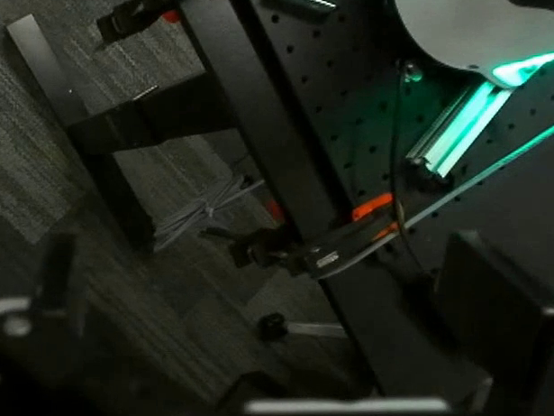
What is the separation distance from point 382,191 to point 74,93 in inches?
44.05

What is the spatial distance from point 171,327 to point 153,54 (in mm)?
714

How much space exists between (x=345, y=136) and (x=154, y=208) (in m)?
1.18

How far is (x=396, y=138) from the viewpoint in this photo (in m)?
0.59

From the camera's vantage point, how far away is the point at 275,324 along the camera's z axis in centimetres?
182.3

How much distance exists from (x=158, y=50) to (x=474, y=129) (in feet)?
4.03

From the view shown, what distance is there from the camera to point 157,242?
161.0 centimetres

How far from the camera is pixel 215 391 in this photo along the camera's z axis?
1799 millimetres

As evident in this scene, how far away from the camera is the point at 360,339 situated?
2.010ft

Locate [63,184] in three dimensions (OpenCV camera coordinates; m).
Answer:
(-0.531, -0.059, 1.592)

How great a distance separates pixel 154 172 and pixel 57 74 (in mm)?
354

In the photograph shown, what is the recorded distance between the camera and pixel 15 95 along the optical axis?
5.027 feet

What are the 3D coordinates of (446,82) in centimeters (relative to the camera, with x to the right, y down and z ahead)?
(14.2, -10.8, 60.7)

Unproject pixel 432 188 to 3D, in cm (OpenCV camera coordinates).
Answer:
(13.3, -1.7, 61.1)

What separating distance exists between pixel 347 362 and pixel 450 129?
1481mm

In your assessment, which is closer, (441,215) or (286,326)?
(441,215)

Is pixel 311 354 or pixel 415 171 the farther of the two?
pixel 311 354

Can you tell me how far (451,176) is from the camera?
24.24 inches

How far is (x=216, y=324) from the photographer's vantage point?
1.79 meters

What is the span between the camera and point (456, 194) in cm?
62.2

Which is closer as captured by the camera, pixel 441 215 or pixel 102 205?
pixel 441 215
